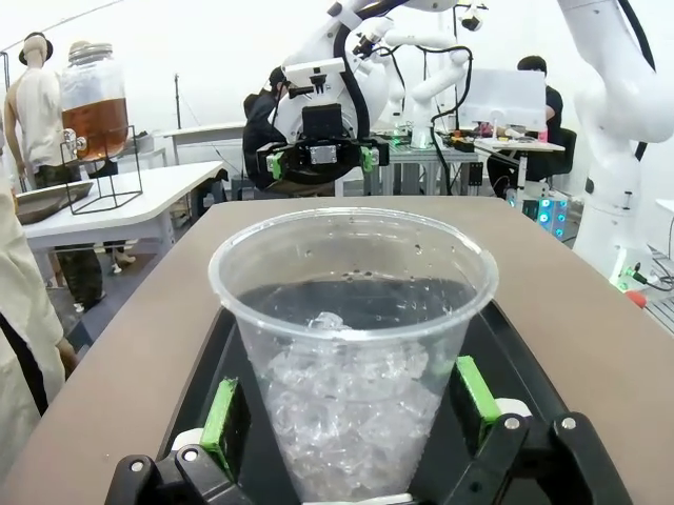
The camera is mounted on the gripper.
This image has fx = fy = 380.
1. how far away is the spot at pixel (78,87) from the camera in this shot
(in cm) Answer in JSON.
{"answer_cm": 59.2}
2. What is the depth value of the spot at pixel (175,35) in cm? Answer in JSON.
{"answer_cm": 305.1}
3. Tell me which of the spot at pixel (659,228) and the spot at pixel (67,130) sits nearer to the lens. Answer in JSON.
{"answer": "spot at pixel (67,130)"}
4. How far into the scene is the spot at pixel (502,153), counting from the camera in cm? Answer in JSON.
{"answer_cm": 237.1}
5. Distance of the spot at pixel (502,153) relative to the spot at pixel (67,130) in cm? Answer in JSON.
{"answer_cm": 247.9}
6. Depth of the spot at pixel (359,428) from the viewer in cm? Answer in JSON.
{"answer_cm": 11.6}
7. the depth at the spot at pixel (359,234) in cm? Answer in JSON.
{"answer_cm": 15.6}
